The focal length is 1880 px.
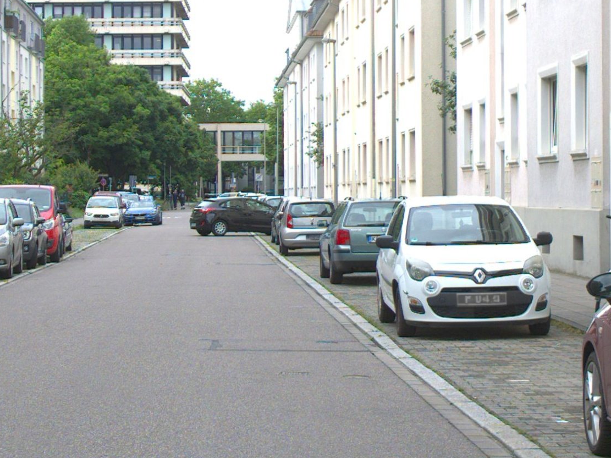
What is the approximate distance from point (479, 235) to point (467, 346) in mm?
3378

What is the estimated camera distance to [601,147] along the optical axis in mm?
30184

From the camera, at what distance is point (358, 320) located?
2291 centimetres

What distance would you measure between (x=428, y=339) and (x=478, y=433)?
24.9 ft

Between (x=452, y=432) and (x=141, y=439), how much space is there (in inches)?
77.6

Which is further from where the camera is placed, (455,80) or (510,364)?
(455,80)

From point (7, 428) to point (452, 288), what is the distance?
8.27 meters

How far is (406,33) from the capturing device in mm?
63611

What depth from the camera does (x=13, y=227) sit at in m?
36.9

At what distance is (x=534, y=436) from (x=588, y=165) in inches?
787

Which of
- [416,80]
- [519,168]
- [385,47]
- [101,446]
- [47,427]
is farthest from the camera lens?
[385,47]

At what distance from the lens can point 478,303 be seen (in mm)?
19470

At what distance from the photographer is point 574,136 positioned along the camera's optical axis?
32282 mm

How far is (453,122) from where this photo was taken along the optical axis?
5473cm

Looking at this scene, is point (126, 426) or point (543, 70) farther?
point (543, 70)

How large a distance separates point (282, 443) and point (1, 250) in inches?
900

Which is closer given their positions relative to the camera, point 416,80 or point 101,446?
point 101,446

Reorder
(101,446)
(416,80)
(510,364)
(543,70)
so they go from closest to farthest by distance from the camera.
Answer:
(101,446) < (510,364) < (543,70) < (416,80)

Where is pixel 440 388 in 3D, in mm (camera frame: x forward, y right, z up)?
(14949, 1065, -1257)

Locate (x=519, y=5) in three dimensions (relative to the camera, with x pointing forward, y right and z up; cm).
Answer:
(4206, 475, 493)

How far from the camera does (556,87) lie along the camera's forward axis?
34210mm

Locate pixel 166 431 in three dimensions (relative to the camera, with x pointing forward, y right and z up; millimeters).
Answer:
(11763, -869, -1261)

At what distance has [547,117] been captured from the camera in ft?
115
